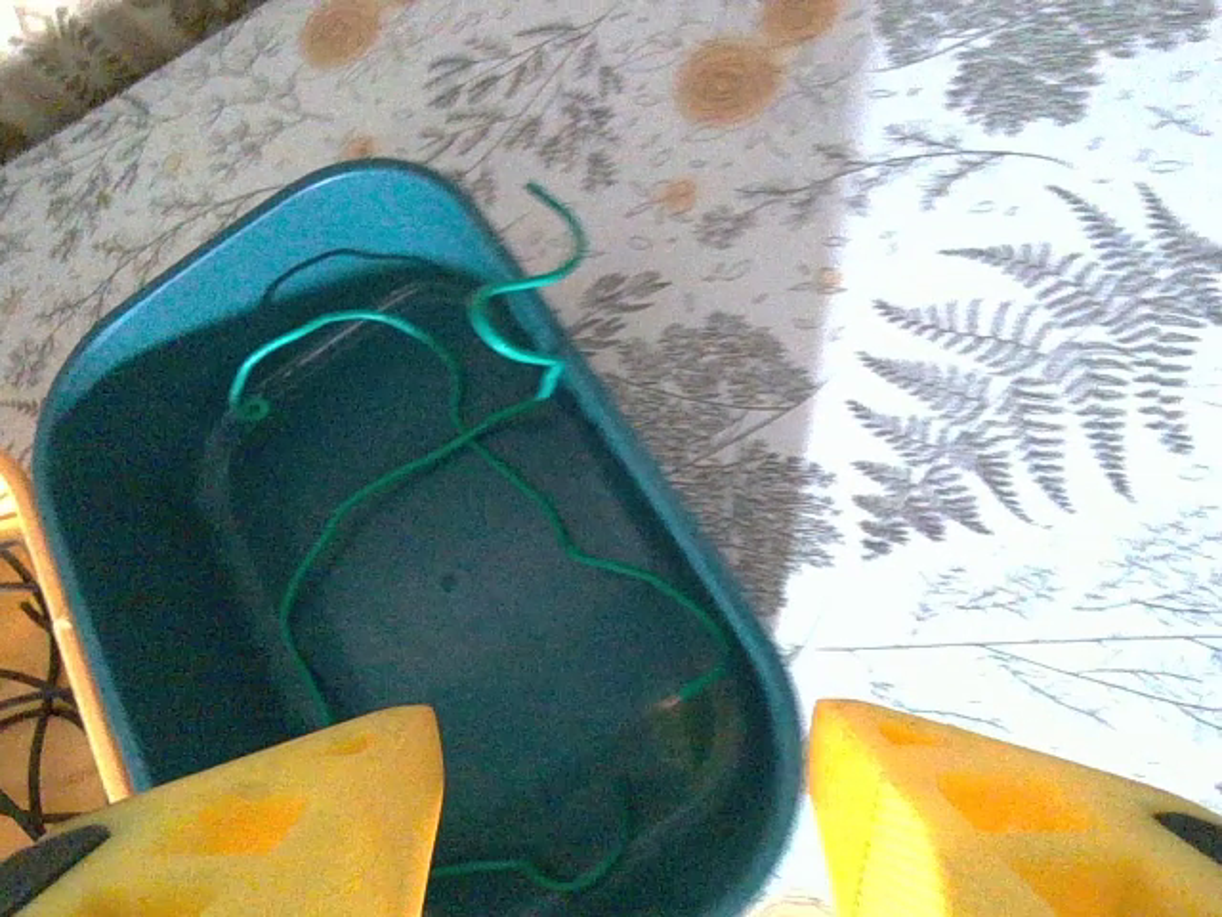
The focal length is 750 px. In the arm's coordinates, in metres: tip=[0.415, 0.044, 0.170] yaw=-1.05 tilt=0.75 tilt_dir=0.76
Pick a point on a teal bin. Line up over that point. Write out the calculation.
Teal bin: at (447, 600)
Spot straight below the gripper: (724, 701)
Gap right in the picture ≈ -0.093 m
Gap up in the picture ≈ 0.034 m
Picture right, in the arm's axes = (cos(yaw), sin(yaw)) = (cos(-1.05), sin(-1.05)) = (0.498, -0.867)
Picture up, in the arm's axes = (-sin(yaw), cos(yaw)) = (0.867, 0.498)
Move = gap right · picture right + gap up · picture up = -0.093 · (0.498, -0.867) + 0.034 · (0.867, 0.498) = (-0.017, 0.098) m
New position = tip + move = (0.415, 0.044) + (-0.017, 0.098) = (0.398, 0.142) m
Length of the move = √((-0.017)² + 0.098²) = 0.099 m
Lined up already (within 0.02 m)? 0.099 ≥ 0.02, so no
